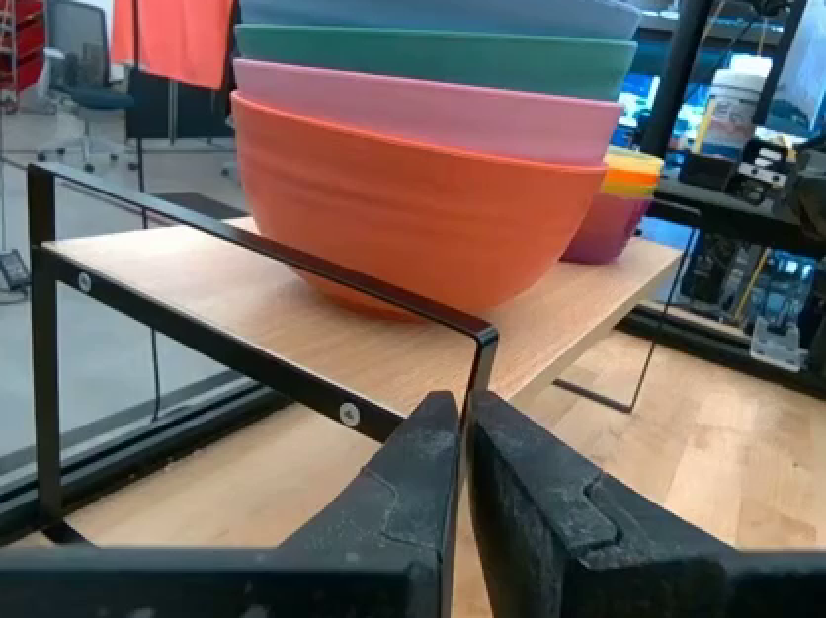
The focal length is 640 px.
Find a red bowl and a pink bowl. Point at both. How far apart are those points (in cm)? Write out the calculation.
Red bowl: at (445, 220), depth ≈ 20.2 cm
Pink bowl: at (506, 123), depth ≈ 18.9 cm
Difference in the image plane ≈ 3.2 cm
Depth difference = 20.2 - 18.9 = 1.3 cm
Straight-line distance = √(difference in the image plane² + depth difference²) = √(3.2² + 1.3²) = 3.5 cm
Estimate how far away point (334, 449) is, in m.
0.422
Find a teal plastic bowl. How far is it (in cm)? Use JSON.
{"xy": [532, 64], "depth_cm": 18.6}
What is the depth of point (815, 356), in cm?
67.7
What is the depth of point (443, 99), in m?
0.182
